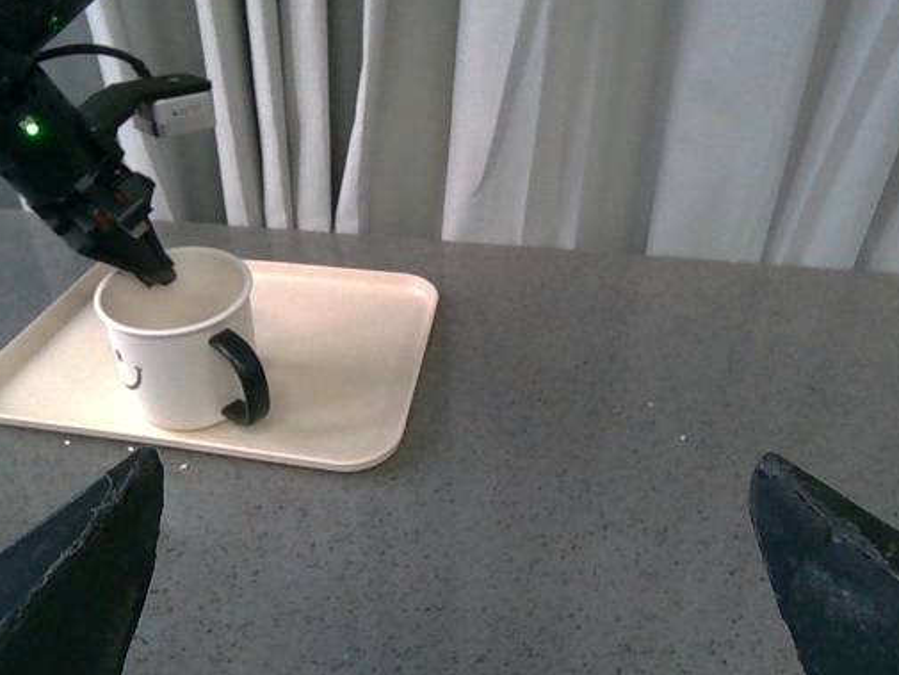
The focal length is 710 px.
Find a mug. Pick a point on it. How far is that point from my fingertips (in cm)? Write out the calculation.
Where the fingertips would meet: at (455, 472), depth ≈ 10.0 cm
Mug: at (182, 335), depth ≈ 41.5 cm
Ahead = object depth − fingertip depth = 41.5 − 10.0 = 31.5 cm
Right of the fingertips ≈ -13.5 cm
Down from the fingertips ≈ -0.9 cm
Total distance = √(ahead² + right² + down²) = √(31.5² + (-13.5)² + (-0.9)²) = 34.3 cm
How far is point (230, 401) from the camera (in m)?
0.457
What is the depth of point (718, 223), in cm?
62.5
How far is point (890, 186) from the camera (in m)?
0.585
